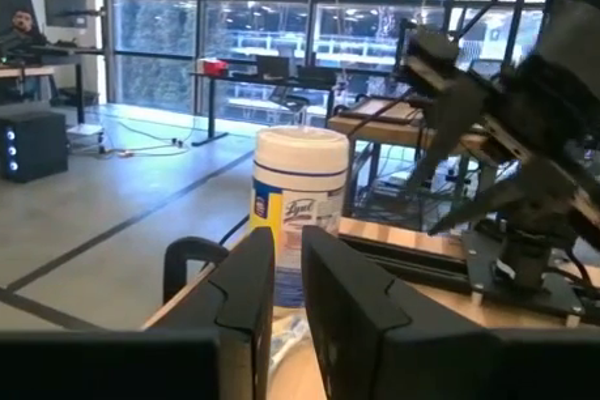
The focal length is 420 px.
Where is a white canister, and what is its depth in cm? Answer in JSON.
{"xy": [300, 173], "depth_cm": 45.2}
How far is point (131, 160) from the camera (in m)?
4.151
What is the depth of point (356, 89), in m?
4.099
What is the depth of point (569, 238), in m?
0.513
